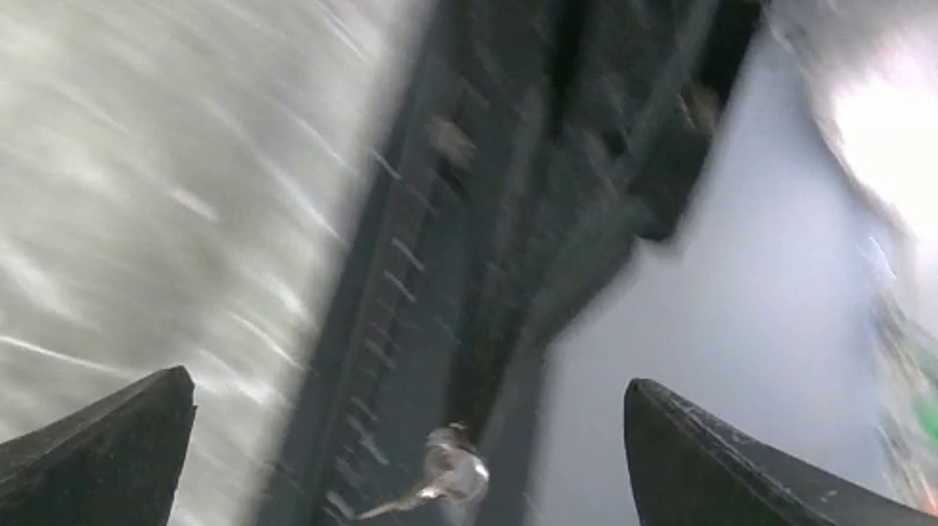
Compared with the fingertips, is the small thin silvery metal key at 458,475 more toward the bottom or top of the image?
bottom

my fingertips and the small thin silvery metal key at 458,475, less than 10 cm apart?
yep

